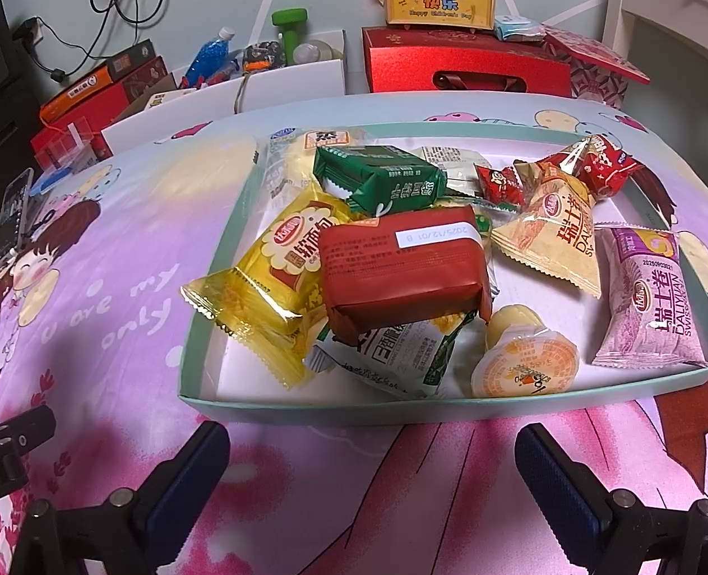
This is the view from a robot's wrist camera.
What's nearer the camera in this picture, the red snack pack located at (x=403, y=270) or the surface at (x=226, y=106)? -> the red snack pack located at (x=403, y=270)
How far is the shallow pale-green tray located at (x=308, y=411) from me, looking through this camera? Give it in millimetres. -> roughly 132 mm
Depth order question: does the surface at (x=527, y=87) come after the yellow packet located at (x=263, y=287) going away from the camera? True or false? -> true
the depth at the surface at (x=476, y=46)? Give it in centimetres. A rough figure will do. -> roughly 42 cm
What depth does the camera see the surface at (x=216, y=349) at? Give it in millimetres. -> roughly 172 mm
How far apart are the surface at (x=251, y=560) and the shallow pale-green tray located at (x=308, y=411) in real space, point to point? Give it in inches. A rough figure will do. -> roughly 3 in
